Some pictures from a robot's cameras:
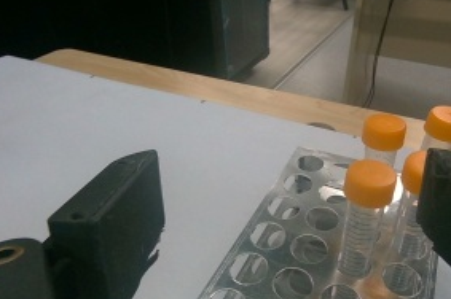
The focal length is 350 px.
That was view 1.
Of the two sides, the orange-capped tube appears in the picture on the right.
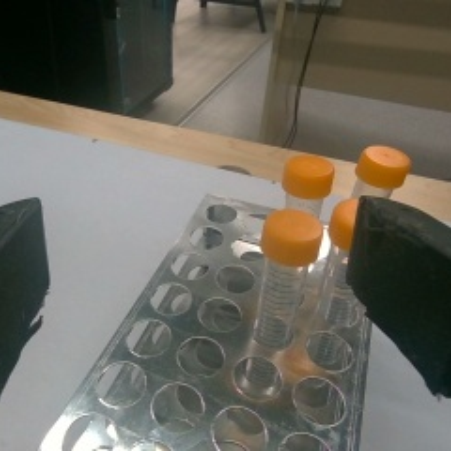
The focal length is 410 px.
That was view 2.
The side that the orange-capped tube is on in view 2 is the right.
